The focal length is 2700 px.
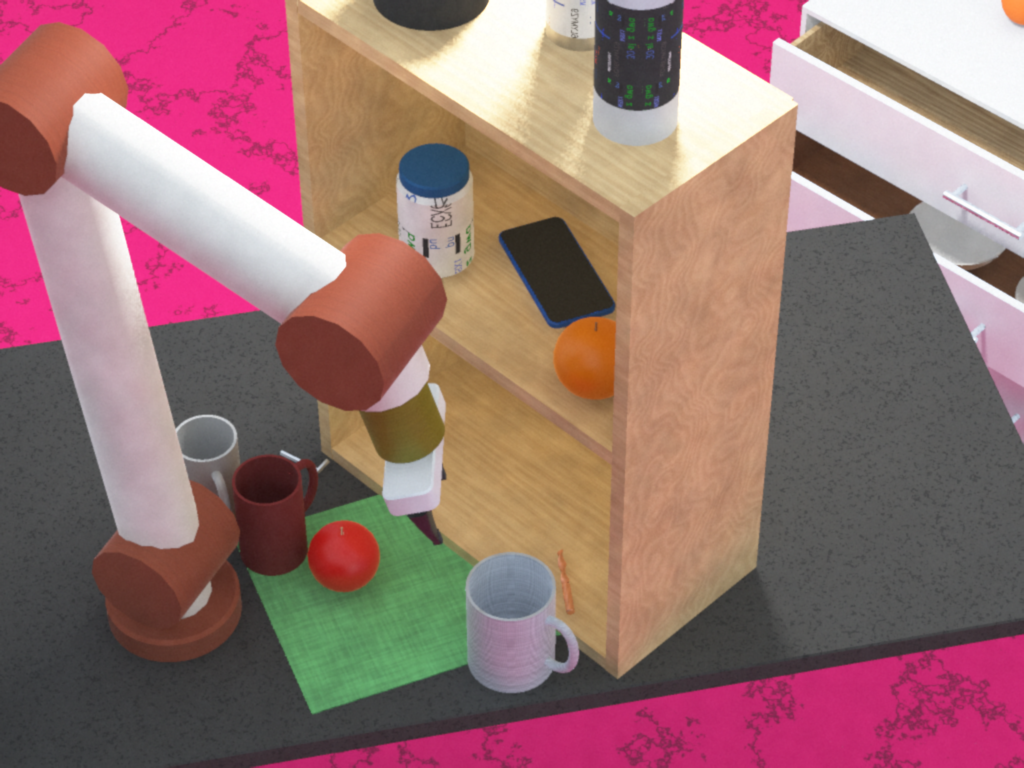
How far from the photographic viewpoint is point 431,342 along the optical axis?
3.01m

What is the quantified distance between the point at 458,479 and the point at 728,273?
1.831ft

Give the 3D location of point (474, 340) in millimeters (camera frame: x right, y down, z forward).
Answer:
(-37, -43, 2651)

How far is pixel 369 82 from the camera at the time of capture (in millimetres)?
2681

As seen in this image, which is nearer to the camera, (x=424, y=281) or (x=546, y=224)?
(x=424, y=281)

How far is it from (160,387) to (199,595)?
27.6 cm

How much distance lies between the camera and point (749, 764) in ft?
11.88

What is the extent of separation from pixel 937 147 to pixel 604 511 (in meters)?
0.87

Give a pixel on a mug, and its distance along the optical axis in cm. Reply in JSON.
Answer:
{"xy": [272, 512], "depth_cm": 279.5}

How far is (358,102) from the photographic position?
2685mm

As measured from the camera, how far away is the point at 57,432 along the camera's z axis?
3017 millimetres

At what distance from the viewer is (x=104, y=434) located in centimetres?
260.2

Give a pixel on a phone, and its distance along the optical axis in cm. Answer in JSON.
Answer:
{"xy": [556, 272], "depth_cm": 270.7}

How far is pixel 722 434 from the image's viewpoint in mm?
2653

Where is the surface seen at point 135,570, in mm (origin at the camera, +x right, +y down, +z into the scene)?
(-377, 187, 2704)

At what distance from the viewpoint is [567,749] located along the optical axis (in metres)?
3.64

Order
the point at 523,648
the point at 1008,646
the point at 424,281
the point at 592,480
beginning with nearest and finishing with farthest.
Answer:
the point at 424,281 < the point at 523,648 < the point at 592,480 < the point at 1008,646

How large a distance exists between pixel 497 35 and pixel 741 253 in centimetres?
30.2

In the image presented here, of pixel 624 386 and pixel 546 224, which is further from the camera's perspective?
pixel 546 224
